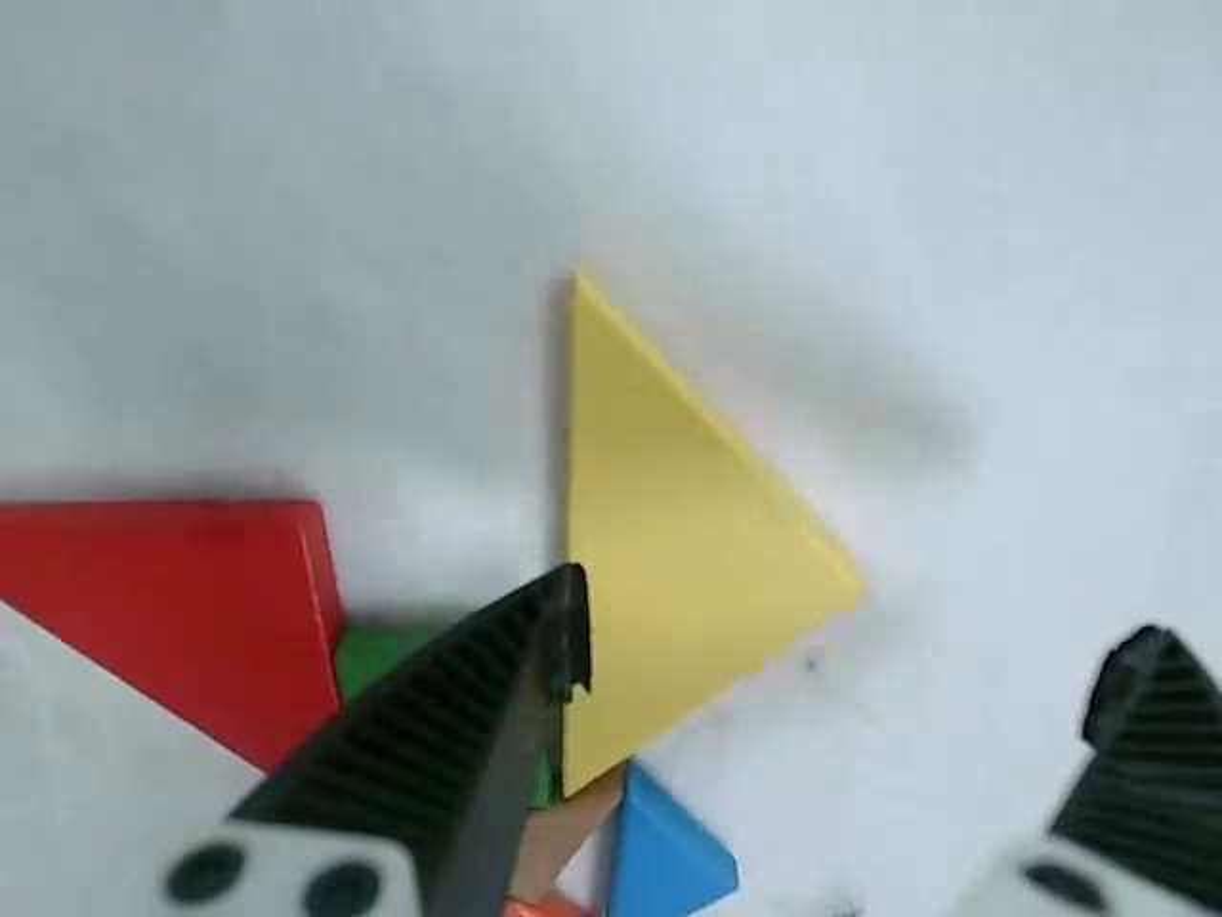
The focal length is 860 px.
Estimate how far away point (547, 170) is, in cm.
12.9
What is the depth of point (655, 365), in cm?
13.6
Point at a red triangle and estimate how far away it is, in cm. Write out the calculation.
Pixel: (182, 595)
Opposite edges: (54, 635), (337, 635)
Span in the image = 337 − 54 = 283 px
True span ≈ 5.1 cm
Distance = focal length × true span ÷ span in the image = 860 × 5.1 ÷ 283 = 15.5 cm
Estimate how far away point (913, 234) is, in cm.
13.1
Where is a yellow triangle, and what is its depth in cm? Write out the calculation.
Pixel: (678, 518)
Opposite edges: (561, 533), (834, 537)
Span in the image = √((834 − 561)² + (537 − 533)²) = 273 px
True span ≈ 4.8 cm
Distance = focal length × true span ÷ span in the image = 860 × 4.8 ÷ 273 = 15.1 cm
